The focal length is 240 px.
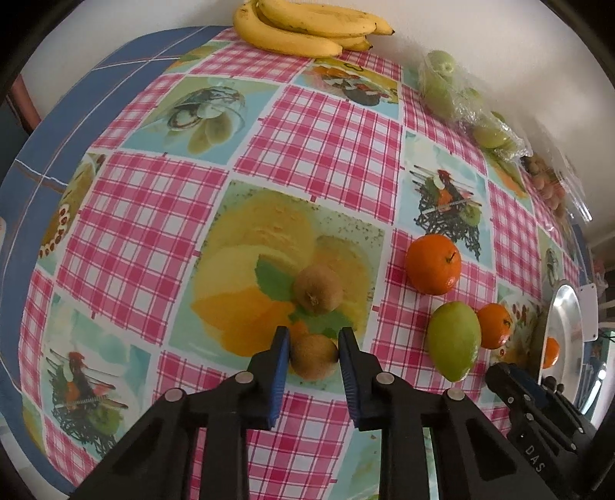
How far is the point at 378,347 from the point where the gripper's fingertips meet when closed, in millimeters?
45

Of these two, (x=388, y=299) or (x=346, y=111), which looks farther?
(x=346, y=111)

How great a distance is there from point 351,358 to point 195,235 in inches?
4.44

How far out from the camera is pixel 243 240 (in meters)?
0.138

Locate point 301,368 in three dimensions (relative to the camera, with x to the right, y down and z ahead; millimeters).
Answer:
(-5, 49, 112)

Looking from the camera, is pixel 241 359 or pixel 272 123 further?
pixel 272 123

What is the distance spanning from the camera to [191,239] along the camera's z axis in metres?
0.131

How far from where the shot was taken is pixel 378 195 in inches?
6.46

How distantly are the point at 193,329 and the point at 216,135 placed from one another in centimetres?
14.3

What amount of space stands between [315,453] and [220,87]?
308 mm

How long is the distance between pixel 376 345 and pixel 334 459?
81 mm

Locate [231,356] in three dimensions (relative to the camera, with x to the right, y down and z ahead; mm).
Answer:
(-44, 48, 121)

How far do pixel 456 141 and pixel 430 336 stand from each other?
228mm

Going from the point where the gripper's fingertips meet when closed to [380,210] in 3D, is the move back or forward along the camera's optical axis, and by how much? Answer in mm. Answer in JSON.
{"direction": "forward", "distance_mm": 31}

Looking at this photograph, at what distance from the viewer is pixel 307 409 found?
121 mm

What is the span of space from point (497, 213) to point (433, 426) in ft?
0.792

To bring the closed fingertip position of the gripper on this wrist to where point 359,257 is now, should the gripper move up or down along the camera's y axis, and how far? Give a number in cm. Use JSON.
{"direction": "up", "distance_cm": 4.3}

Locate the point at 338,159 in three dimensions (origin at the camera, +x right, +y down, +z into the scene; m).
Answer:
(0.021, -0.085, 0.166)

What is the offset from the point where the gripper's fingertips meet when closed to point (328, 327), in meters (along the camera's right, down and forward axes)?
(0.010, -0.002, 0.005)

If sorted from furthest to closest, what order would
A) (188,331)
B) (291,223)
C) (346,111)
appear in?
(346,111) → (291,223) → (188,331)

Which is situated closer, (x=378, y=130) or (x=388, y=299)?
(x=388, y=299)

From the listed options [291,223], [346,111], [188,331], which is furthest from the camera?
[346,111]

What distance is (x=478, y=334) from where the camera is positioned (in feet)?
0.387

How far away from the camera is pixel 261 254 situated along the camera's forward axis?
0.138m

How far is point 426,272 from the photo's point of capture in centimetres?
12.9

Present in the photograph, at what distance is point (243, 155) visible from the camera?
0.151 meters

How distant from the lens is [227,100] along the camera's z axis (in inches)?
6.41
